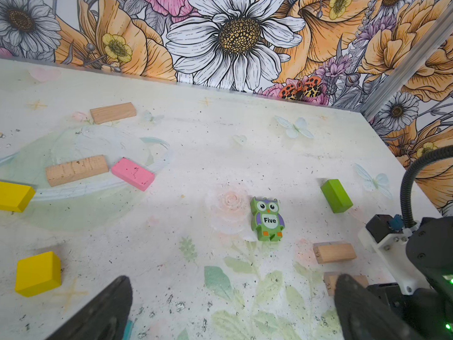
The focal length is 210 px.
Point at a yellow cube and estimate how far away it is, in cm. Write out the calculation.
Position in the image: (37, 273)
Edges: (32, 256), (42, 292)
Apparent size = sqrt((42 - 32)^2 + (292 - 256)^2) = 37 px
Real size ≈ 3.9 cm
Depth = focal length * real size / apparent size = 210 * 3.9 / 37 = 22.1 cm
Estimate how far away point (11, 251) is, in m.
0.248
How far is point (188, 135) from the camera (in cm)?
44.6
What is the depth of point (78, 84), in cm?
43.8
